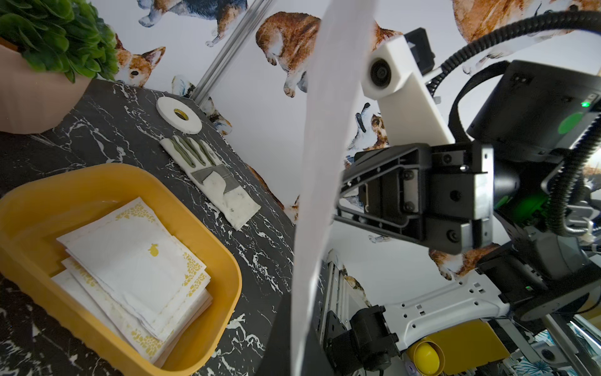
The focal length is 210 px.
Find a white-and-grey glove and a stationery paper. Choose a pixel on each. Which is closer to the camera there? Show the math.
White-and-grey glove: at (199, 161), depth ≈ 50.6 cm
Stationery paper: at (126, 249), depth ≈ 26.2 cm
Compare the depths: 26.2 < 50.6
Answer: stationery paper
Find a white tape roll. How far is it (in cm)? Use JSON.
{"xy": [176, 112], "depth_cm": 57.0}
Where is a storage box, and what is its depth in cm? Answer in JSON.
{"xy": [47, 208], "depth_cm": 22.1}
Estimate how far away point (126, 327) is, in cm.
21.4
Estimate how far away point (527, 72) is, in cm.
15.0
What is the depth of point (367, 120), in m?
0.624
